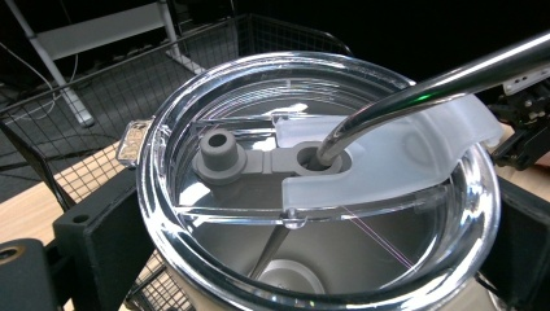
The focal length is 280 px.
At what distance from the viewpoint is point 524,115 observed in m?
0.350

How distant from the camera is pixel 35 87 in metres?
1.773

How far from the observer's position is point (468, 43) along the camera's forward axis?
502 mm

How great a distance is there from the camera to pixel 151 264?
314 mm

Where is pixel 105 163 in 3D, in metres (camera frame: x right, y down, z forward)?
(-0.264, 0.013, 0.436)

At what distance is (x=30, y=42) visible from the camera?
4.965 feet

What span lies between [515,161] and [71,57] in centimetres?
225.9

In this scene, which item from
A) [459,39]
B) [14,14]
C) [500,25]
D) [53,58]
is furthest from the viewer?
[53,58]

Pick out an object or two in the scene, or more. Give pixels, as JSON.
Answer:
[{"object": "metal straw", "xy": [422, 91]}, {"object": "grey plug", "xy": [222, 156]}, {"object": "clear lid", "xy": [321, 179]}]

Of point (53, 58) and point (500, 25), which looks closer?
point (500, 25)

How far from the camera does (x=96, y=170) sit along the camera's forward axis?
1.409 ft

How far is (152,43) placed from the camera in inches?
86.82

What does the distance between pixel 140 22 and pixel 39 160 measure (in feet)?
6.246

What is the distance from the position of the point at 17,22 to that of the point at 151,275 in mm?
1928

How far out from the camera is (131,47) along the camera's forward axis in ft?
7.001

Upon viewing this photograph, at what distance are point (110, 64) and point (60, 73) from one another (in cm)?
47.5

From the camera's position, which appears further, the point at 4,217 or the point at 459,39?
the point at 459,39

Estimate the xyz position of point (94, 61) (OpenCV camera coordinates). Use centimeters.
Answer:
(-131.0, -68.3, 202.0)
